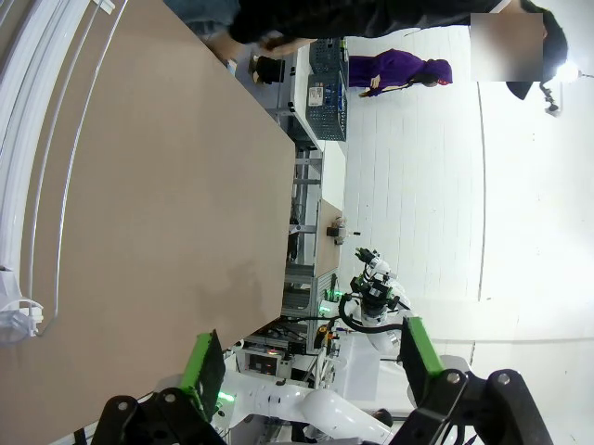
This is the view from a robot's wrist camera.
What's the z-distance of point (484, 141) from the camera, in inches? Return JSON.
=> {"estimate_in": 162.9}
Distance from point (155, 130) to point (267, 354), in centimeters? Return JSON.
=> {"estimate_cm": 265.3}
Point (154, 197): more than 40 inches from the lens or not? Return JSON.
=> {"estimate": false}
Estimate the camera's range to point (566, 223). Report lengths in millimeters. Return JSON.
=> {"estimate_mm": 3627}
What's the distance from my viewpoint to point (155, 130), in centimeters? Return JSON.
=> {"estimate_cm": 43.6}
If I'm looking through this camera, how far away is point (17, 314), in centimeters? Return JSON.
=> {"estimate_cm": 23.4}
